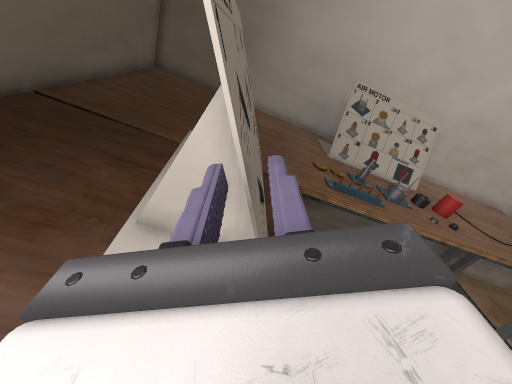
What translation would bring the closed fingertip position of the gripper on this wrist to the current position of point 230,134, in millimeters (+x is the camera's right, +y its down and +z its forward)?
(-18, -41, 55)

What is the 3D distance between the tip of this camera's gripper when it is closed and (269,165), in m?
0.024

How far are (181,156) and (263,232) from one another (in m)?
0.118

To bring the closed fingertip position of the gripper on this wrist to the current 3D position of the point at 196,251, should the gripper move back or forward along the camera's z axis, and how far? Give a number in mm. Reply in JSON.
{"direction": "back", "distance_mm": 86}

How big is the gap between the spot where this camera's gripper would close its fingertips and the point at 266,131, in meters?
0.669

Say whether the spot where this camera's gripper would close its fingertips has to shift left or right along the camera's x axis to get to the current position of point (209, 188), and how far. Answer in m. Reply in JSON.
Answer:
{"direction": "left", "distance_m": 0.020}

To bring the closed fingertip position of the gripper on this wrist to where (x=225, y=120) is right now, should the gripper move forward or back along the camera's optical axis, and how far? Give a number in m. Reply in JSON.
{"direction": "forward", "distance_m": 0.047}

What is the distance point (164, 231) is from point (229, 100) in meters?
0.218

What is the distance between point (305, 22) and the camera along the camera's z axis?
0.829 meters

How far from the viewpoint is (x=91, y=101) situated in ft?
1.563

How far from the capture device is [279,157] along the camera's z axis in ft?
0.458

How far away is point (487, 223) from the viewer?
939mm

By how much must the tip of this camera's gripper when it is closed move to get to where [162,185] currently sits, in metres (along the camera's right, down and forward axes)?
(-0.098, 0.007, 0.087)

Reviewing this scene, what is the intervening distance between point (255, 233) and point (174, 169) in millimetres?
119

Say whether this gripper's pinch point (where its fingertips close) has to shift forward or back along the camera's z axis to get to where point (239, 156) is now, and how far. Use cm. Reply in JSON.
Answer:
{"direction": "back", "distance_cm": 2.2}

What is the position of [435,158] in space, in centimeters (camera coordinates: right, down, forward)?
(94.6, -17.7, 113.4)

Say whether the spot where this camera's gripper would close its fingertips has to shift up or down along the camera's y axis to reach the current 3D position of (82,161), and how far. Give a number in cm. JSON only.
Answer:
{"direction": "up", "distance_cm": 3.2}

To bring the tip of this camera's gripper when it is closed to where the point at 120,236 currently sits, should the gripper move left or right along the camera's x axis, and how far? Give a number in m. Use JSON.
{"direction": "left", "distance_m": 0.150}

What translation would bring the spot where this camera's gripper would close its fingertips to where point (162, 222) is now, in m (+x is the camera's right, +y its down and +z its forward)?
(-0.111, 0.052, 0.118)

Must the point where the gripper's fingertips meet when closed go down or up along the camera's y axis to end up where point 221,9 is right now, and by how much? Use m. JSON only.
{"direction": "up", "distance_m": 0.091}
